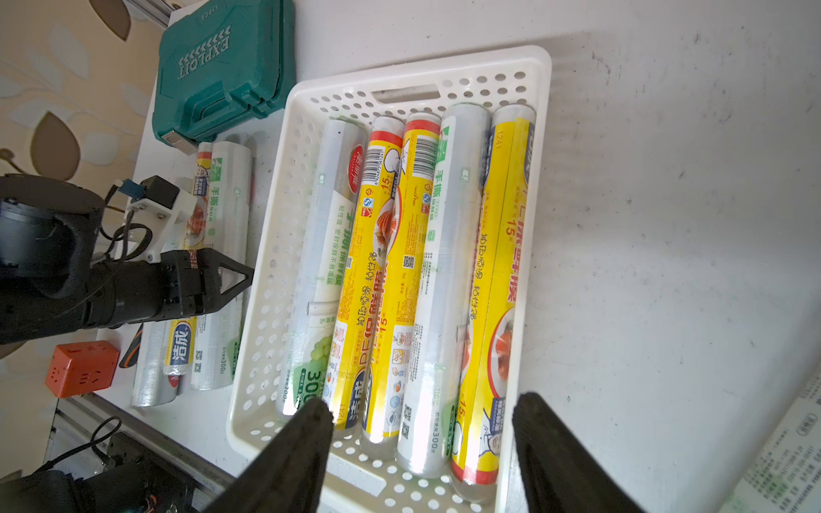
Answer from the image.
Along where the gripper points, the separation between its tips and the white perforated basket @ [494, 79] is 20.9 centimetres.
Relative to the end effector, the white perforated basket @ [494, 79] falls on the right.
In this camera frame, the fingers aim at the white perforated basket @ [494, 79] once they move up.
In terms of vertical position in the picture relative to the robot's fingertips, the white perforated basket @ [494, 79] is further up.
